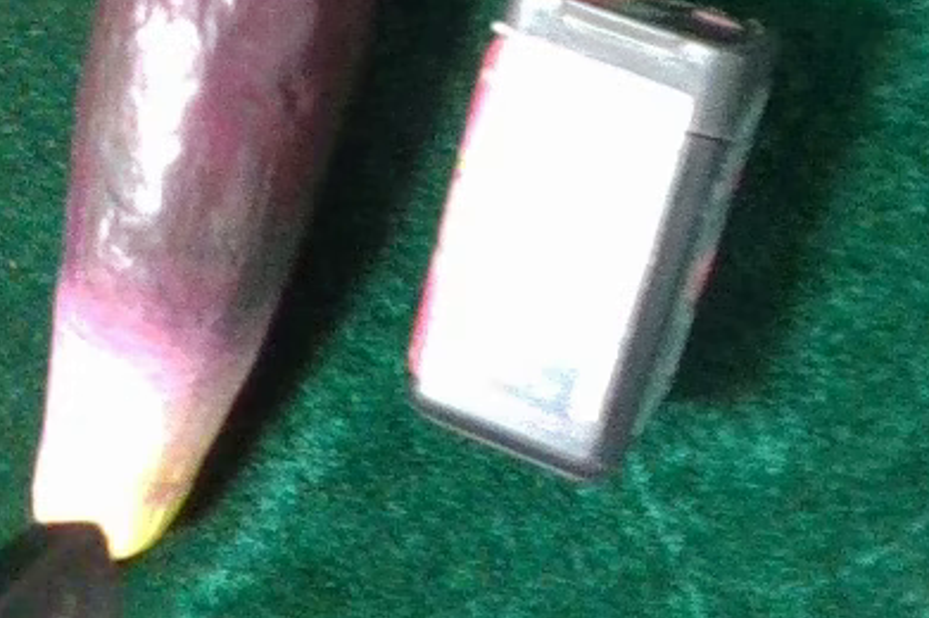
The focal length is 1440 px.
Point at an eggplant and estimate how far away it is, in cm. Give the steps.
Location: (234, 8)
Opposite edges: (73, 137), (313, 205)
Apparent span = √((313 − 73)² + (205 − 137)²) = 249 px
Actual span ≈ 4.2 cm
Distance = focal length × actual span ÷ apparent span = 1440 × 4.2 ÷ 249 = 24.3 cm
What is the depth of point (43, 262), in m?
0.30
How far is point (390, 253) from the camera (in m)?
0.29
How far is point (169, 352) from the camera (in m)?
0.26
